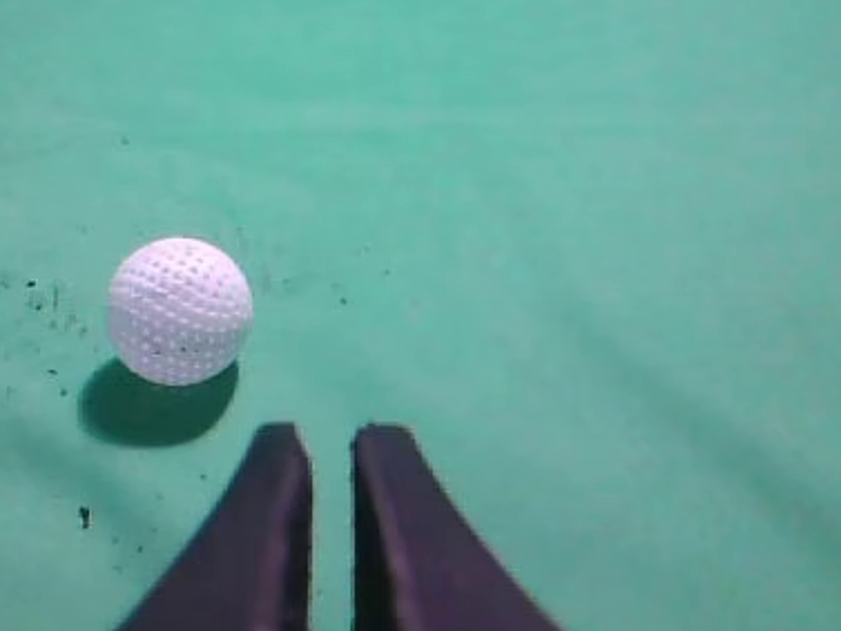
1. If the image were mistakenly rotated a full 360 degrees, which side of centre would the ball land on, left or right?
Left
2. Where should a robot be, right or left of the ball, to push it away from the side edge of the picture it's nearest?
Left
